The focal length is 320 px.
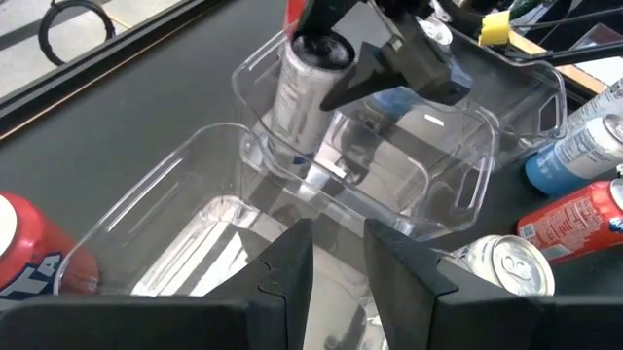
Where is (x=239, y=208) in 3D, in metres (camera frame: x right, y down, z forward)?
(-0.078, 0.032, 0.331)

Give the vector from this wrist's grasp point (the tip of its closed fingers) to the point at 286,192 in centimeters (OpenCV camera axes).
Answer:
(-4.1, -0.3, 24.3)

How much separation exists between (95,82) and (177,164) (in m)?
0.213

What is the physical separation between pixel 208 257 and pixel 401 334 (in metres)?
0.255

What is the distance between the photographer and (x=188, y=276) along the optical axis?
0.936 feet

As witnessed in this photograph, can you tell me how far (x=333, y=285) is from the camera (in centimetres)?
31.5

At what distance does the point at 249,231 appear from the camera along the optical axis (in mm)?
321

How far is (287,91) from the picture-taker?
0.252 m

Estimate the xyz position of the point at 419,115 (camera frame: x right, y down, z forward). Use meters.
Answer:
(0.156, -0.094, 0.468)

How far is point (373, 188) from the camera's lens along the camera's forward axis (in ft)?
1.273

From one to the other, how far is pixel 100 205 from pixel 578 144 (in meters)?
0.565

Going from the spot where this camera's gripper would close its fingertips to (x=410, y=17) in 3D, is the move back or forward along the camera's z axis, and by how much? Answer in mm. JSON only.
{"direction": "forward", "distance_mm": 77}

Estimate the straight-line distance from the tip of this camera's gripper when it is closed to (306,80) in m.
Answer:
0.156

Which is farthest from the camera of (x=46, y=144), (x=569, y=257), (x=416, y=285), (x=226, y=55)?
(x=226, y=55)

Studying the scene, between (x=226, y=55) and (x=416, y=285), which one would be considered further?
(x=226, y=55)

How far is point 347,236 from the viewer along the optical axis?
34.6cm

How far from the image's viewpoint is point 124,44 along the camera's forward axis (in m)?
0.380

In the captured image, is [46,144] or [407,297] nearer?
[407,297]

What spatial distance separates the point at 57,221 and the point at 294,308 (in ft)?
1.036

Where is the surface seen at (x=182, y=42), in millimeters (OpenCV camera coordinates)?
(-180, -187, 430)

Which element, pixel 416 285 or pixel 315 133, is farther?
pixel 315 133

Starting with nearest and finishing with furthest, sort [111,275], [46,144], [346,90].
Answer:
[346,90] → [111,275] → [46,144]

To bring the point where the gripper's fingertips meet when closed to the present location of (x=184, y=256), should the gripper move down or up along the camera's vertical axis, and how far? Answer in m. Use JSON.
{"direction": "down", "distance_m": 0.054}

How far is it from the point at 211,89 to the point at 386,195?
0.258 metres

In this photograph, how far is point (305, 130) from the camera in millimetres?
276

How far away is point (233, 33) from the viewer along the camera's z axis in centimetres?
46.5

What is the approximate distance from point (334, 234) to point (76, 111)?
310 mm
